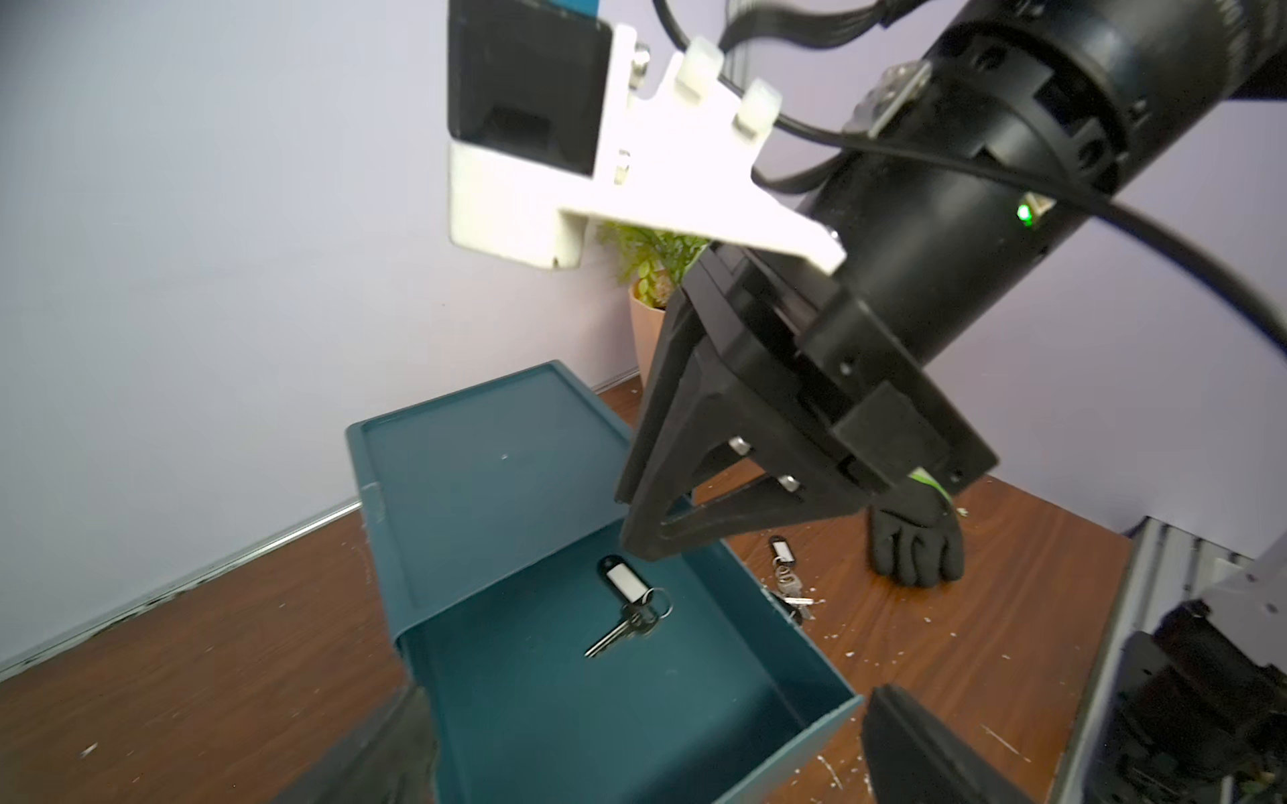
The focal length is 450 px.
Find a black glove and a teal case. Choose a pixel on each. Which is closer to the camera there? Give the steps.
Black glove: pixel (918, 551), depth ≈ 51.2 cm
Teal case: pixel (708, 705), depth ≈ 27.0 cm
Compare the depths: 27.0 < 51.2
Closer: teal case
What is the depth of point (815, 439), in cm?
11.9
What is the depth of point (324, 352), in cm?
52.2
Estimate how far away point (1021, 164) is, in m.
0.095
